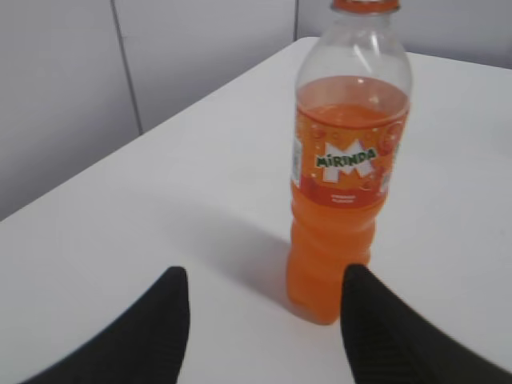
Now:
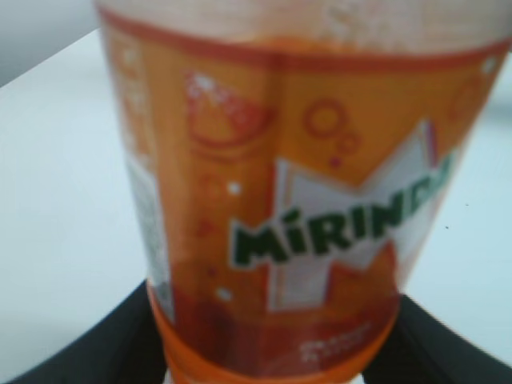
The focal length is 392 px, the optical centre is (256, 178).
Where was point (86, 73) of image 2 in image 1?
[276, 79]
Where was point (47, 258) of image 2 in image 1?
[244, 184]
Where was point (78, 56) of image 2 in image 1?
[273, 66]
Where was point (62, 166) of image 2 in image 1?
[254, 139]
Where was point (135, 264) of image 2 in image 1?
[285, 198]
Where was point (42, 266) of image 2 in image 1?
[241, 187]
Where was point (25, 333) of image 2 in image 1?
[231, 212]
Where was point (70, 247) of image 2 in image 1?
[255, 182]
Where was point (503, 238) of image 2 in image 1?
out of view
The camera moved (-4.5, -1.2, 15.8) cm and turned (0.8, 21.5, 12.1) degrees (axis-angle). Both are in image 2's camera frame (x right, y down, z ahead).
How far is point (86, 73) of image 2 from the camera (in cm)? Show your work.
Same point in image 1: (276, 79)
Lens distortion: small
Corrected for the turn = (276, 79) rotated by (-0.8, -21.5, -12.1) degrees = (103, 93)
Disparity in y = 93 - 73 = 20 px
Pixels from centre = 93 - 178 = -85 px
Depth = (focal length * move down - pixels from centre * move ahead) / disparity = (392 * (-1.2) - (-85) * 15.8) / 20 = (-470.4 - (-1343)) / 20 = 872.6 / 20 = 43.6 cm
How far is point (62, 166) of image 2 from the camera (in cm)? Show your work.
Same point in image 1: (254, 139)
Lens distortion: small
Corrected for the turn = (254, 139) rotated by (-0.8, -21.5, -12.1) degrees = (92, 159)
Disparity in x = 92 - 62 = 30 px
Pixels from centre = 92 - 256 = -164 px
Depth = (focal length * move right - pixels from centre * move ahead) / disparity = (392 * (-4.5) - (-164) * 15.8) / 30 = (-1764 - (-2591.2)) / 30 = 827.2 / 30 = 27.6 cm
